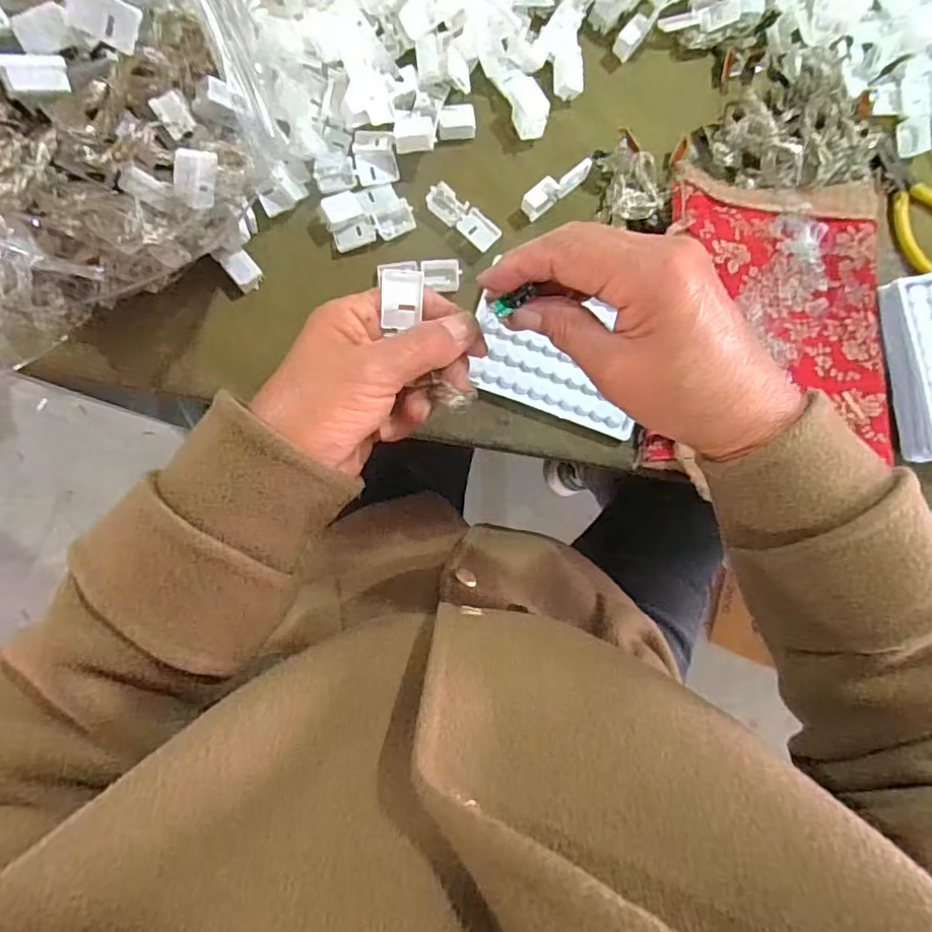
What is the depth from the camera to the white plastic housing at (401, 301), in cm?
27.3
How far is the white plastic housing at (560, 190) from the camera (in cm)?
40.3
